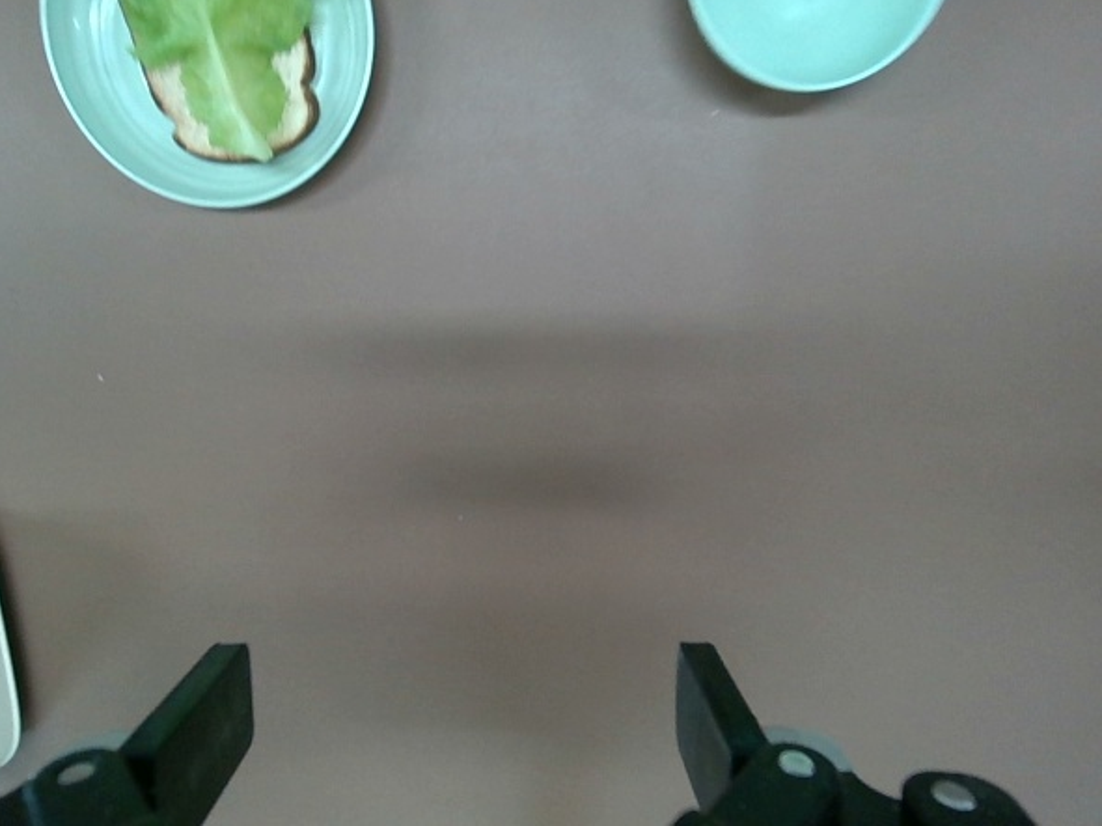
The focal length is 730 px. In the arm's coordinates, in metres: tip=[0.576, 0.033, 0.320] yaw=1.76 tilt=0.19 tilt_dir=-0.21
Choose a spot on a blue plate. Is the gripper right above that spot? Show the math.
Blue plate: pixel (806, 10)
Going straight down, the gripper lands at: (531, 351)
Error right in the picture: about 0.160 m
Error up in the picture: about 0.199 m
Picture right, in the arm's axes = (cos(yaw), sin(yaw)) = (cos(1.76), sin(1.76)) = (-0.188, 0.982)
Picture up, in the arm's axes = (-sin(yaw), cos(yaw)) = (-0.982, -0.188)
Move = error right * picture right + error up * picture up = 0.160 * (-0.188, 0.982) + 0.199 * (-0.982, -0.188) = (-0.225, 0.120) m
Goal = tip + move = (0.576, 0.033) + (-0.225, 0.120) = (0.351, 0.153) m
Length of the move = sqrt((-0.225)^2 + 0.120^2) = 0.255 m
Lined up (within 0.02 m)? 0.255 >= 0.02, so no
